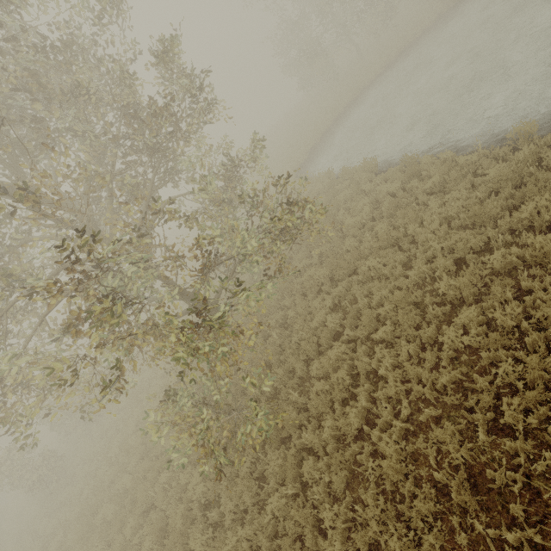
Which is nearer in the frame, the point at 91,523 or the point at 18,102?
the point at 18,102

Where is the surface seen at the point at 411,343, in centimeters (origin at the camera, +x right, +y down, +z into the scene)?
(310, 154, 629)

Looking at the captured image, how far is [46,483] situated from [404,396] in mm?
19405

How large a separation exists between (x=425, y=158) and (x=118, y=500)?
17.0 m

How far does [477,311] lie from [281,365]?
5.79 meters

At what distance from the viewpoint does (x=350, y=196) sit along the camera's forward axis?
12.6 m

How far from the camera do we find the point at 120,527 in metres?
9.38

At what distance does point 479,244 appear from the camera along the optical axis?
6758 millimetres

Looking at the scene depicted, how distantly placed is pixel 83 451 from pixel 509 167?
23414 millimetres

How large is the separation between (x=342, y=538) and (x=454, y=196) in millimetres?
9007

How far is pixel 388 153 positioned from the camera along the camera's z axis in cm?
1345

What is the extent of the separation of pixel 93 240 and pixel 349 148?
663 inches

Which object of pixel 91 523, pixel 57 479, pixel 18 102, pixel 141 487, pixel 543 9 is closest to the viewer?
pixel 18 102

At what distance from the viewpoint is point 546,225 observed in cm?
620

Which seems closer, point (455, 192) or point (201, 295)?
point (201, 295)

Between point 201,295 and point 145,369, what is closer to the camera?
point 201,295

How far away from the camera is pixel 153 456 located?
11.1m

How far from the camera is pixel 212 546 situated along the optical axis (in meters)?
6.87

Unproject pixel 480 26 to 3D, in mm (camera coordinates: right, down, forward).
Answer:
(11174, -13563, 14992)

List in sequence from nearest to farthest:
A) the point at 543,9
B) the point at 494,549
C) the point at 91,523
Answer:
the point at 494,549 < the point at 91,523 < the point at 543,9

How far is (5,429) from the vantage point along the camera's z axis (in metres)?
29.9

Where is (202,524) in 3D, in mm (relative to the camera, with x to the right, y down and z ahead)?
(-1952, 6686, 7391)

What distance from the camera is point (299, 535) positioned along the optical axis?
5.86 metres
